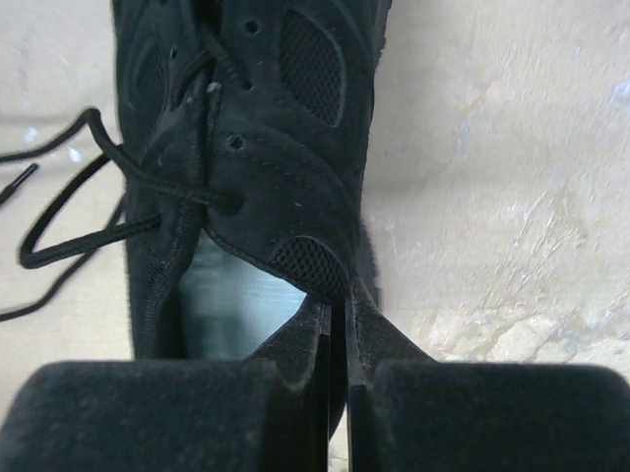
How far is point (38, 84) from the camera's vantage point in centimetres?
20.6

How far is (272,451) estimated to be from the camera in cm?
3.7

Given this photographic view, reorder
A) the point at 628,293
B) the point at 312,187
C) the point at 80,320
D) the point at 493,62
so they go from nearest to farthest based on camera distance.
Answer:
the point at 312,187 → the point at 493,62 → the point at 628,293 → the point at 80,320

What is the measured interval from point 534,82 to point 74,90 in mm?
209

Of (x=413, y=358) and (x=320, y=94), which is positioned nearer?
(x=413, y=358)

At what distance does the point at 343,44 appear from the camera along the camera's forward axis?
0.434 feet

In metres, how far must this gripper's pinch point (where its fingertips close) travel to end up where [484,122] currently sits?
0.11

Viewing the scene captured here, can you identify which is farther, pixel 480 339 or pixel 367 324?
pixel 480 339

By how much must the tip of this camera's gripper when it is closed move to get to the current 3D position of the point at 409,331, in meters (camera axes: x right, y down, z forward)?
(0.044, 0.036, 0.086)

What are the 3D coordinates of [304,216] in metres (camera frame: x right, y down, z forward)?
(-0.003, -0.005, 0.123)

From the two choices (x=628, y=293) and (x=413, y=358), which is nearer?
(x=413, y=358)

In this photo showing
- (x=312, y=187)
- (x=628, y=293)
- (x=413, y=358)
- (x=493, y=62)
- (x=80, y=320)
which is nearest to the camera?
(x=413, y=358)

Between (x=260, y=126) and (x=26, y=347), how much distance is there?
0.23 metres

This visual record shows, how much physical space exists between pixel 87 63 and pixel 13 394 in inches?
8.53

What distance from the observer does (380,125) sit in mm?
197

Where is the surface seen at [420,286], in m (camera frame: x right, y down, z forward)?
(0.057, 0.027, 0.225)

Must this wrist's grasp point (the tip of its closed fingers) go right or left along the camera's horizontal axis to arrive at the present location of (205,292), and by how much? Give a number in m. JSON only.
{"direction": "left", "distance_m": 0.043}

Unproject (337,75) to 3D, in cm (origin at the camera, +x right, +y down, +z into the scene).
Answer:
(0.7, -4.9, 13.2)

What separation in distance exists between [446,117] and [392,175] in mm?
36

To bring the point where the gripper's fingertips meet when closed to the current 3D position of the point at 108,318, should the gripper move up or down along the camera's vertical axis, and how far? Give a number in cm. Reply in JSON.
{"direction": "down", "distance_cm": 3.0}

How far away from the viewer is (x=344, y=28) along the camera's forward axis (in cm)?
13.2

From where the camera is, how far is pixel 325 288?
121 mm

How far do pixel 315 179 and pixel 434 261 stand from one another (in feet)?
0.38

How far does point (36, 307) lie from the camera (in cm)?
25.4

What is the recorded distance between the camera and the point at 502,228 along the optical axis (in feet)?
0.68

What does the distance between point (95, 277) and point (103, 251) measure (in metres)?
0.02

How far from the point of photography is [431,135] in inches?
7.69
